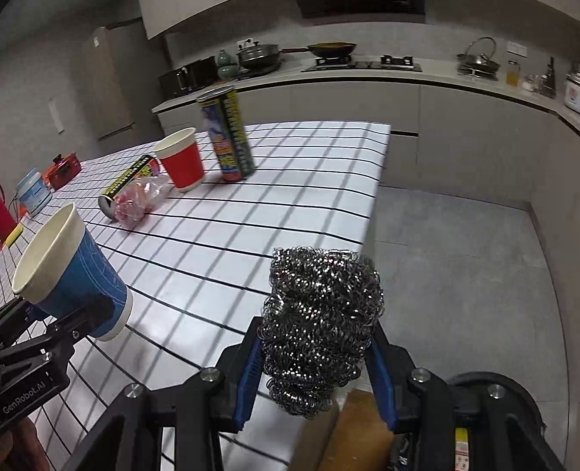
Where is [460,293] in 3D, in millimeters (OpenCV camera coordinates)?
(800, 265, 1045)

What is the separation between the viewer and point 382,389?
0.072 meters

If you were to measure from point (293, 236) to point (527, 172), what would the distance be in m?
1.759

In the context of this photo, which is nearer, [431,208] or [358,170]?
[358,170]

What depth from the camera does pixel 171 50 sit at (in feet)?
6.626

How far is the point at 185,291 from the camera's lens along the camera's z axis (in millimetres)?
233

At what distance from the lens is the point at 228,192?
34.6cm

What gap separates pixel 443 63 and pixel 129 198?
6.577ft

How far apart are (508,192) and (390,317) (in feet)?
4.013

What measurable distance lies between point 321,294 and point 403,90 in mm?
1533

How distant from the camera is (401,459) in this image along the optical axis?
0.216 meters

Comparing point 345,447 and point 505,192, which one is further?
point 505,192

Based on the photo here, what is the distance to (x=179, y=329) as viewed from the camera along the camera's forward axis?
0.202 meters

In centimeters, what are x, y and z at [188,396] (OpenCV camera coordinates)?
(-3.1, 4.6, 6.3)

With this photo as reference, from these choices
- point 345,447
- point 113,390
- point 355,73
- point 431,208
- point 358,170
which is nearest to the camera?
point 113,390

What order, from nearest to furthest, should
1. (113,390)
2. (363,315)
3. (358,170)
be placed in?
1. (363,315)
2. (113,390)
3. (358,170)

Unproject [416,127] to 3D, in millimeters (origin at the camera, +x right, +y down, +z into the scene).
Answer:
(727, -653, 1341)

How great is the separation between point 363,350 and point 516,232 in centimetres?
177.9

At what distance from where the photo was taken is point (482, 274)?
1080 mm

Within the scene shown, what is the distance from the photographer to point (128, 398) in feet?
0.195

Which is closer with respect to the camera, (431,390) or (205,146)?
(431,390)

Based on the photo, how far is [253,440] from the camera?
130 mm

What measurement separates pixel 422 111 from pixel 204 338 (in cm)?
155.6
